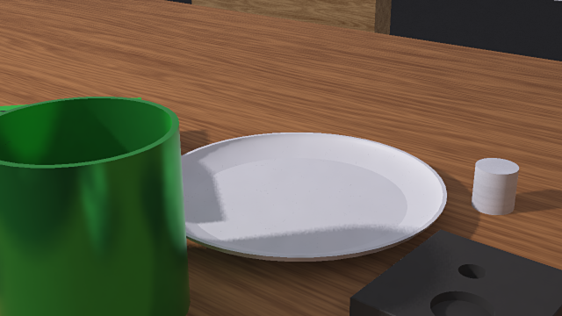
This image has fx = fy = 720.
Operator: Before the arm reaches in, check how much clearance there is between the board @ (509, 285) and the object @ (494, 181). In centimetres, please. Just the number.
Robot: 5
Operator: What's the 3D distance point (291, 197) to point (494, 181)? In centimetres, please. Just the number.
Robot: 12
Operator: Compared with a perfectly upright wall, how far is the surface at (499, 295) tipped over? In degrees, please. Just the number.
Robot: 90
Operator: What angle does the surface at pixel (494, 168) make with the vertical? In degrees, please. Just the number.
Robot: 90
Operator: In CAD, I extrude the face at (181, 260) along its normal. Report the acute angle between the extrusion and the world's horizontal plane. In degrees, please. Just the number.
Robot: 0
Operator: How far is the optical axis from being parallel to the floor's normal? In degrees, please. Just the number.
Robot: 68
